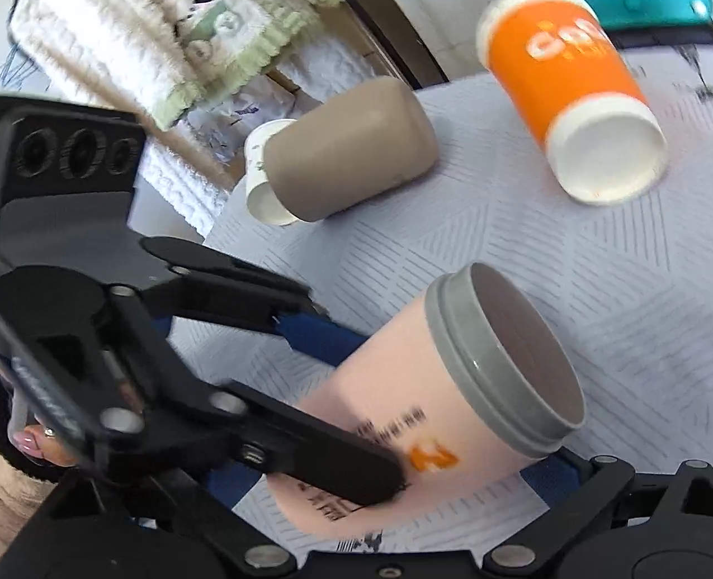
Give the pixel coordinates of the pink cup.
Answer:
(439, 399)

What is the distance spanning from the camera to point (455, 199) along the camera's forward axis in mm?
248

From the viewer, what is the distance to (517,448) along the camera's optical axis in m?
0.088

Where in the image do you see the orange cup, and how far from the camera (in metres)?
[568,93], 0.158 metres

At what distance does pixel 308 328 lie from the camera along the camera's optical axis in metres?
0.175

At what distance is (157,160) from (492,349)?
93.5cm

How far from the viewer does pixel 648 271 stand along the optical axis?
0.490ft

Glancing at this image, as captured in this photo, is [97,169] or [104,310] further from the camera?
[97,169]

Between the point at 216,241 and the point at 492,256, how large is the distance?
322 mm

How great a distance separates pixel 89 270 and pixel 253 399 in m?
0.082

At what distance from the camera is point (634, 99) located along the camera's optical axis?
0.140 meters

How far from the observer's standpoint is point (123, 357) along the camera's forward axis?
0.096 meters

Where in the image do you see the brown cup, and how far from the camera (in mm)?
(350, 147), 253 mm

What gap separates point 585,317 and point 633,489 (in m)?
0.103

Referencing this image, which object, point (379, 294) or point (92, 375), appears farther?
point (379, 294)

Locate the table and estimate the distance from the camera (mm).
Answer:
[692,343], 122 mm

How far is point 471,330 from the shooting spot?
0.093m

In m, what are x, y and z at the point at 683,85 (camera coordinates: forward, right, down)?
(0.187, 0.209, -0.147)

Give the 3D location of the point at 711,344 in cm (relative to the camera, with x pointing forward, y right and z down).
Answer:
(11.7, 13.7, 1.6)

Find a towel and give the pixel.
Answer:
[159, 37]

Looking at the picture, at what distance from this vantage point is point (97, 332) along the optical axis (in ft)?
0.318

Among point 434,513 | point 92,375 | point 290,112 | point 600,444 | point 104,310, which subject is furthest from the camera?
point 290,112
